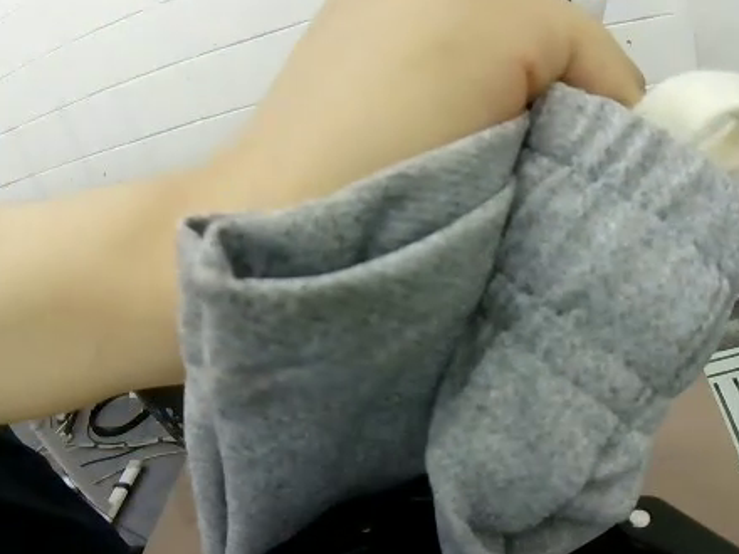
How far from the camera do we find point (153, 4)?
64.64 inches

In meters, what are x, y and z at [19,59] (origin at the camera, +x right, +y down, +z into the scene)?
(-1.234, -0.736, 1.784)

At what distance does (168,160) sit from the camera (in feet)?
6.163

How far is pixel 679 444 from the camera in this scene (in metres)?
0.496

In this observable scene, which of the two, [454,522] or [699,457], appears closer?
[454,522]

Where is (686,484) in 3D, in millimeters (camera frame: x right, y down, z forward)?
(271, 184, 457)

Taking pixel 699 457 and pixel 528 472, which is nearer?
pixel 528 472

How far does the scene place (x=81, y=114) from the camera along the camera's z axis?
1854 mm

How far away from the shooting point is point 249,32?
5.406 ft

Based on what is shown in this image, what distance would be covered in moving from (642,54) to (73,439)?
255.9 cm

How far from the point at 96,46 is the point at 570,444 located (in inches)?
80.06

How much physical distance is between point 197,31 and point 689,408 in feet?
5.408

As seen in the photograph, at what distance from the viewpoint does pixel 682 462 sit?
47.8 cm

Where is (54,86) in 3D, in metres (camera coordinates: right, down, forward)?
(-1.085, -0.633, 1.818)

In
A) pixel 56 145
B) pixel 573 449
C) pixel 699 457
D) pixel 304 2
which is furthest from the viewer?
pixel 56 145

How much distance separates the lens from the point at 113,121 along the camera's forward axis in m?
1.847

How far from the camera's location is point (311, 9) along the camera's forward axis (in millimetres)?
1599

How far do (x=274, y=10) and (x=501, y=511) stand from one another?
175.3cm

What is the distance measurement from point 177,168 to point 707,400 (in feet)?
5.680

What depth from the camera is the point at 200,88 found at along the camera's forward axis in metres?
1.744

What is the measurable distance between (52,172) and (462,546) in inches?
89.72

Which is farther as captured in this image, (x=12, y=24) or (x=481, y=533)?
(x=12, y=24)

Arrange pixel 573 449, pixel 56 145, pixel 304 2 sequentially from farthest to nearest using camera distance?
pixel 56 145
pixel 304 2
pixel 573 449
